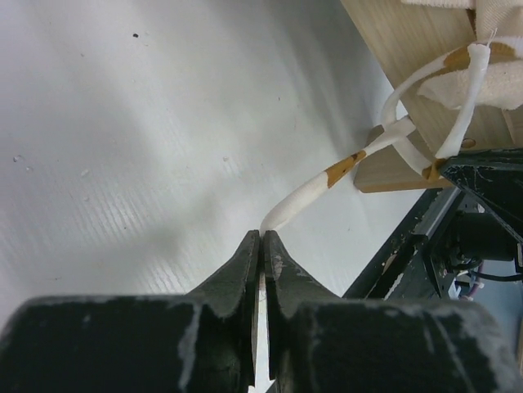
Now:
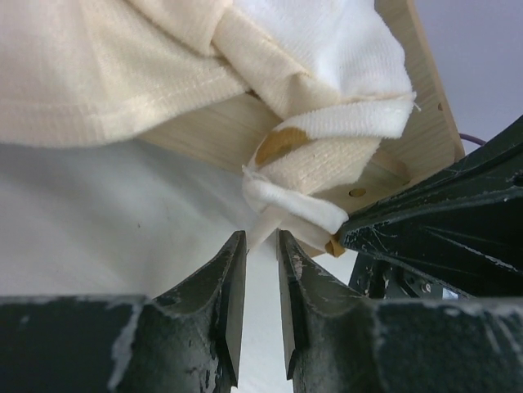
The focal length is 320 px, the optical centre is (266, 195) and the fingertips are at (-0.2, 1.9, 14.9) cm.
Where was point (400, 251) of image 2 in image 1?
[486, 194]
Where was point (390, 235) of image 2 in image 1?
[486, 178]
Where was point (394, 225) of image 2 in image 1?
[496, 172]
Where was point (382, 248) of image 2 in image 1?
[473, 186]
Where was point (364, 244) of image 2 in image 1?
[461, 178]
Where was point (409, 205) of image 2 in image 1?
[519, 161]
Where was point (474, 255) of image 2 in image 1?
out of view
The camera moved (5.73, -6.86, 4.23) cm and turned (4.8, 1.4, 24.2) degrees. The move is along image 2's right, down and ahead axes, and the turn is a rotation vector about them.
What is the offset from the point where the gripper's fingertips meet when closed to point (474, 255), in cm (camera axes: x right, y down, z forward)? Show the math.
Same point in image 1: out of view, so can't triangulate
Depth ~ 13.9 cm
Right of the camera ~ 9.2 cm
Down from the camera ~ 2.6 cm
From the fingertips = (right, down, depth) - fingertips = (9.2, 2.6, 13.9) - (-0.2, 1.9, 14.9) = (9.4, 0.7, -1.0) cm
Between the fingers? no
